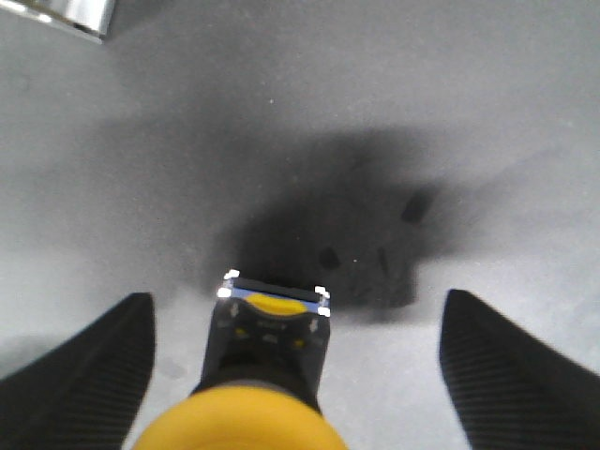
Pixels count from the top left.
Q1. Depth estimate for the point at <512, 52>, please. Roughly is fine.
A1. 14cm.

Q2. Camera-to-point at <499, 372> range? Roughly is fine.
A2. That's 9cm.

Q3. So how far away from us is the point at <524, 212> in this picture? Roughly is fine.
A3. Maybe 14cm.

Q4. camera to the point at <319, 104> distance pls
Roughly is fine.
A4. 14cm from the camera.

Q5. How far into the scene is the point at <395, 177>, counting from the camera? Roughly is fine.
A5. 14cm from the camera.

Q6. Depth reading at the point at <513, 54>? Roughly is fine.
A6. The point at <513, 54> sits about 14cm away.

